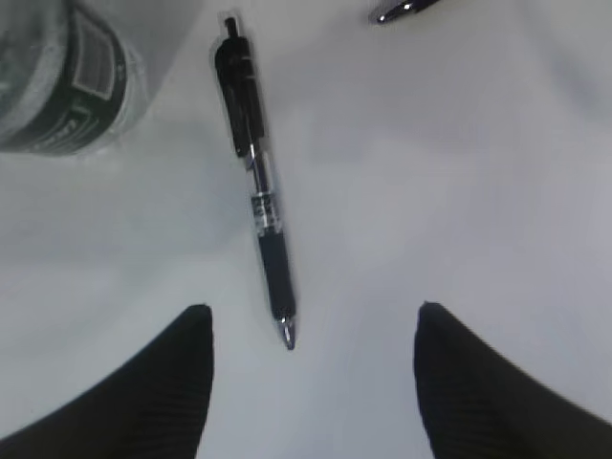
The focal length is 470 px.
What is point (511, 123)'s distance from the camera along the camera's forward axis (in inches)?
8.61

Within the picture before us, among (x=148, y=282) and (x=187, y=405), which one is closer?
(x=187, y=405)

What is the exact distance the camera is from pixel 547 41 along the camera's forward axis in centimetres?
21.6

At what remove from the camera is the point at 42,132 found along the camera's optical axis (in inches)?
5.43

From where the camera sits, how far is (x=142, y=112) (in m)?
0.206

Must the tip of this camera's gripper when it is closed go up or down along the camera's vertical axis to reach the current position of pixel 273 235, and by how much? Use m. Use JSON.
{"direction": "up", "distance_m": 0.022}

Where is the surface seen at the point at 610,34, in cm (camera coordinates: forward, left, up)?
(21.8, -14.0, 8.3)

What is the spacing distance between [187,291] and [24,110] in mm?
115

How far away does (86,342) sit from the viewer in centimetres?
21.5

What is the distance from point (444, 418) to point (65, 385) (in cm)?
18.4

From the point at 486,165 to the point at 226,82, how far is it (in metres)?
0.124

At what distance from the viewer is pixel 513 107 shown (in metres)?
0.218

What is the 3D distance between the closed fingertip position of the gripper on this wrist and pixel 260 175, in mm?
101

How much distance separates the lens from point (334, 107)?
21.2 cm

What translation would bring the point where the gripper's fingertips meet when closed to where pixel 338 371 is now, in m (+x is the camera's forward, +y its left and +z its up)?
(0.104, -0.013, -0.043)

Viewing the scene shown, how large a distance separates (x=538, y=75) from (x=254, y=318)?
17.2 cm

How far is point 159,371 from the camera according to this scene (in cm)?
8.6

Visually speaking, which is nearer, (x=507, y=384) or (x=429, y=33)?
(x=507, y=384)

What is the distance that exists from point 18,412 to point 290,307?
133 millimetres

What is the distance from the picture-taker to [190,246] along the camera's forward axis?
0.214 meters

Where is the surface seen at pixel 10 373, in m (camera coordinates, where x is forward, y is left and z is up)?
(0.214, 0.133, -0.072)

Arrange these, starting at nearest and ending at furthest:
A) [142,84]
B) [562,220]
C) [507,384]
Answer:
1. [507,384]
2. [142,84]
3. [562,220]

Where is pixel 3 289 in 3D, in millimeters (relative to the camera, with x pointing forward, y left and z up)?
(210, 134, -33)

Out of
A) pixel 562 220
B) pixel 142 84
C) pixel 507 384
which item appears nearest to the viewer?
pixel 507 384

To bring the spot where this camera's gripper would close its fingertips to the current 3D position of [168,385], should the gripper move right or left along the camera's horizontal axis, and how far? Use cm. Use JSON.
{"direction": "left", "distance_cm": 2.8}

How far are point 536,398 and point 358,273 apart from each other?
0.474ft

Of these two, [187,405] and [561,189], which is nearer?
[187,405]
